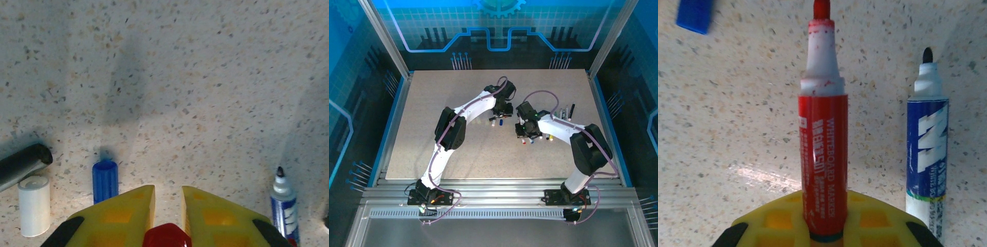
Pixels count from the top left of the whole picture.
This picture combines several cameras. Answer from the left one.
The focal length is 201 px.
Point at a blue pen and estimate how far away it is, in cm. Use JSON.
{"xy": [283, 206], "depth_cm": 15.5}
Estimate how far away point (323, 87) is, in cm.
15.5
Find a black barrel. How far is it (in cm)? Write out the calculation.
Location: (23, 164)
Edges: (15, 153), (27, 175)
Size in pixels = √((27 - 15)² + (175 - 153)²) = 25 px
True size ≈ 1.3 cm
Depth = focal length · true size / size in pixels = 201 · 1.3 / 25 = 10.5 cm
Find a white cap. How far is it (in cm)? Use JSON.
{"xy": [34, 206], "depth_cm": 11.0}
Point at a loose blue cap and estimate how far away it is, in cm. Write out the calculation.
Location: (105, 180)
Edges: (92, 181), (118, 181)
Size in pixels = 118 - 92 = 26 px
True size ≈ 1.5 cm
Depth = focal length · true size / size in pixels = 201 · 1.5 / 26 = 11.6 cm
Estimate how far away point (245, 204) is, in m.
0.168
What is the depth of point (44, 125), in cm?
11.2
